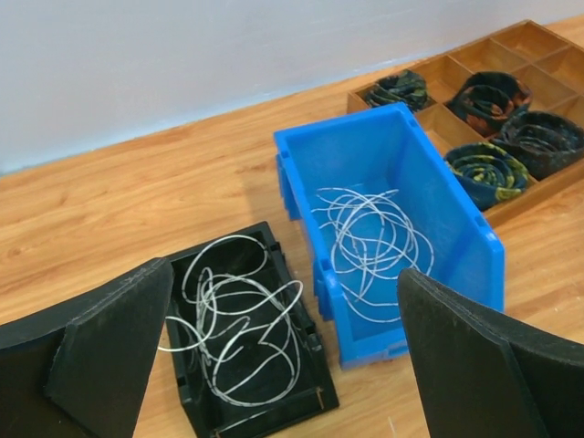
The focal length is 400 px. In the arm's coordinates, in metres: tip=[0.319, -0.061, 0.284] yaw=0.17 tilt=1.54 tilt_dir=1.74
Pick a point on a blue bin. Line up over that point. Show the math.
Blue bin: at (365, 151)
Where the gripper would land: (313, 415)
Offset right in the picture ≈ 0.071 m
Offset up in the picture ≈ 0.282 m
Picture right, in the arm's axes = (cos(yaw), sin(yaw)) = (cos(0.17), sin(0.17)) = (0.986, 0.169)
Picture up, in the arm's axes = (-sin(yaw), cos(yaw)) = (-0.169, 0.986)
Move = offset right × picture right + offset up × picture up = 0.071 × (0.986, 0.169) + 0.282 × (-0.169, 0.986) = (0.022, 0.290) m
New position = tip + move = (0.319, -0.061) + (0.022, 0.290) = (0.341, 0.229) m
Distance to move = √(0.022² + 0.290²) = 0.291 m
Lined up to begin with (within 0.02 m)? 0.291 ≥ 0.02, so no
